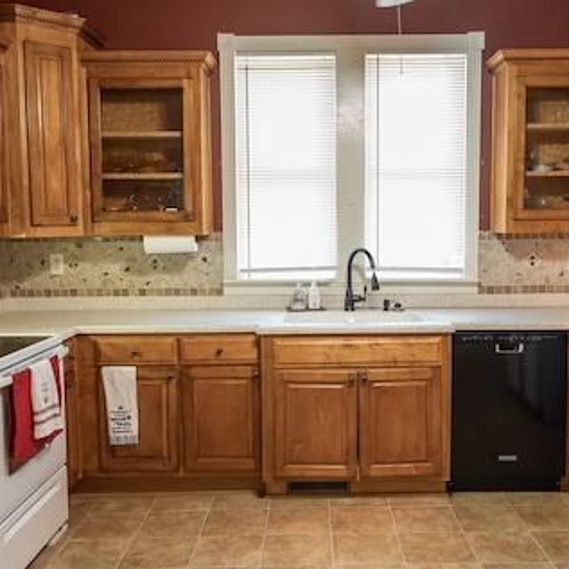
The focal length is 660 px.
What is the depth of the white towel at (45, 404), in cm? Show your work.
Edges: (44, 358), (49, 441)
True size ~ 33.7 cm
Apparent size = sqrt((49 - 44)**2 + (441 - 358)**2) = 83 px
Depth = focal length * true size / apparent size = 660 * 33.7 / 83 = 268.0 cm
